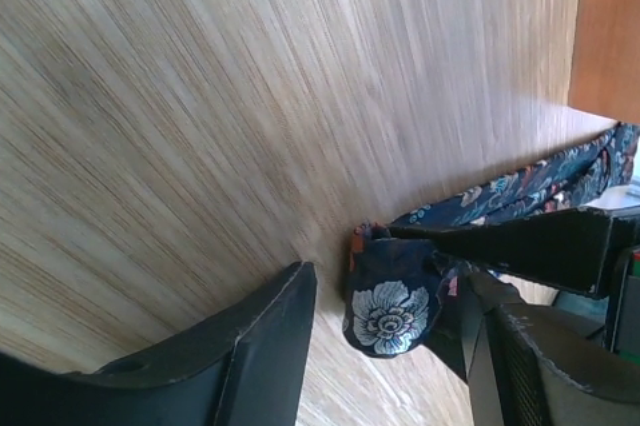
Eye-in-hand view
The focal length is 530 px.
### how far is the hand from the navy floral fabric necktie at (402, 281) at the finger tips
My estimate: 0.7 centimeters.

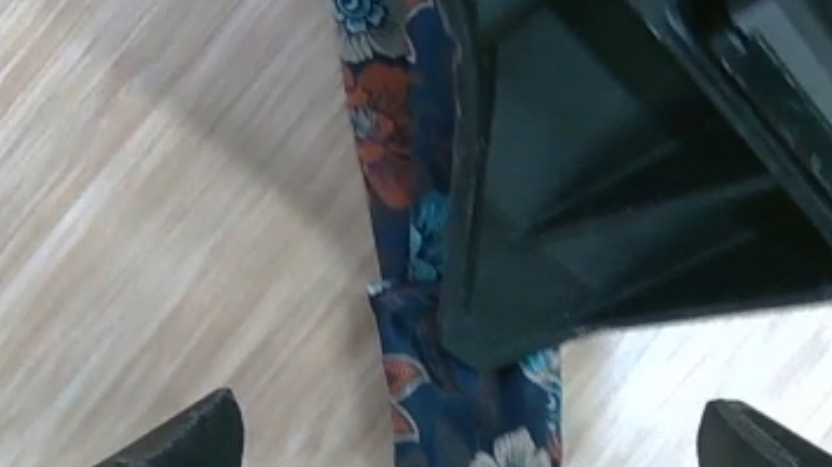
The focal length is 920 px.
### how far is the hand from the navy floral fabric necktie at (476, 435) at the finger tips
My estimate: 3.1 centimeters.

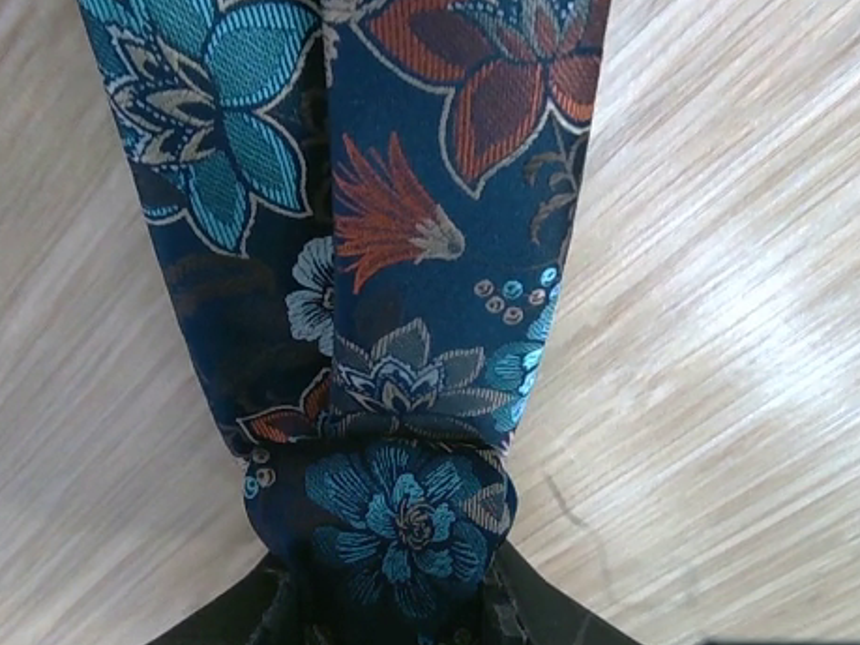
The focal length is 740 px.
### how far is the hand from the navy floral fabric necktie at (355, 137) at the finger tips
My estimate: 8.2 centimeters.

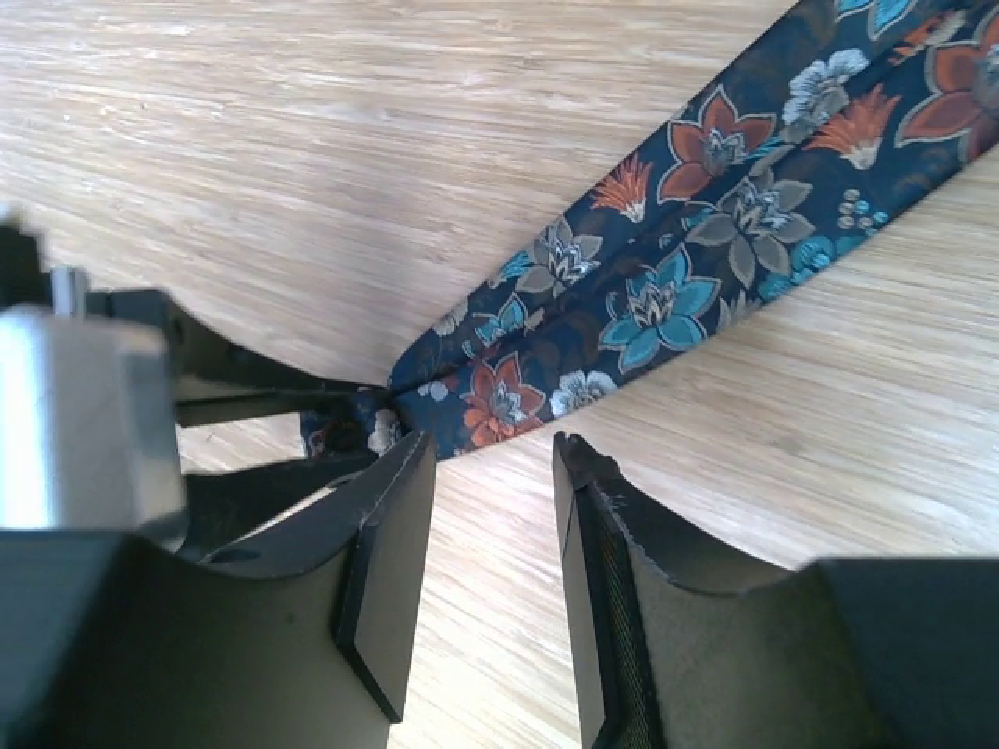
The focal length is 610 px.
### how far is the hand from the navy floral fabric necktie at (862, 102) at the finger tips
My estimate: 12.4 centimeters.

